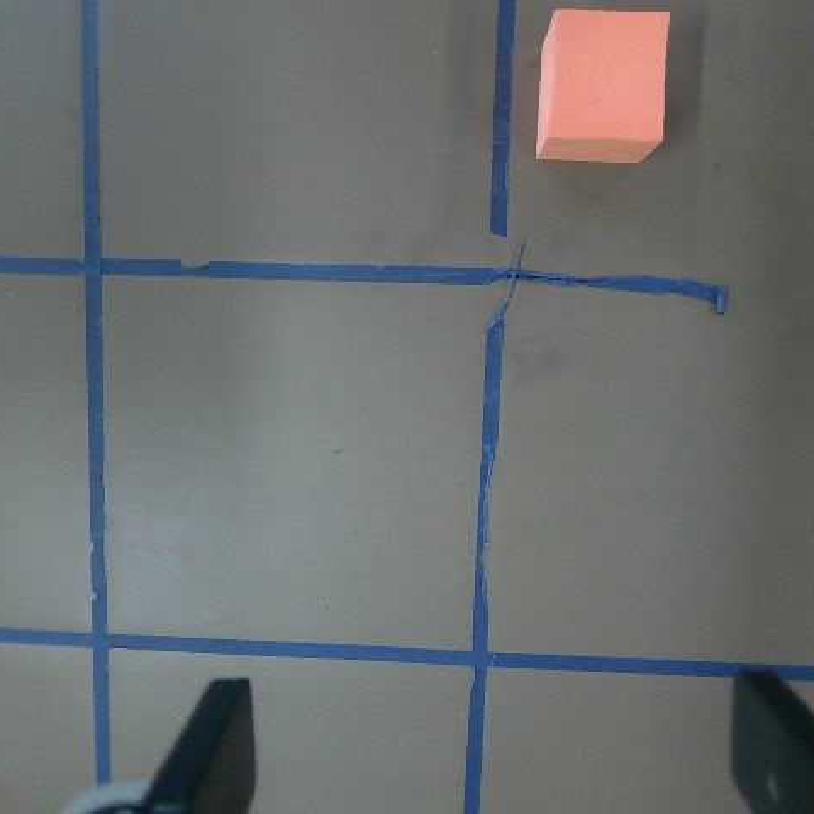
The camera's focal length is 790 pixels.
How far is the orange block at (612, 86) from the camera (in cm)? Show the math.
Real size: about 6.4 cm
Edge pixels: (540, 83), (665, 89)
Apparent size = sqrt((665 - 540)^2 + (89 - 83)^2) = 125 px
Distance from the camera = focal length * real size / apparent size = 790 * 6.4 / 125 = 40.4 cm
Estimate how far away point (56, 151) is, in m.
0.47
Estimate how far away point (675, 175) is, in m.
0.46
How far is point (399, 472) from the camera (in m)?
0.49
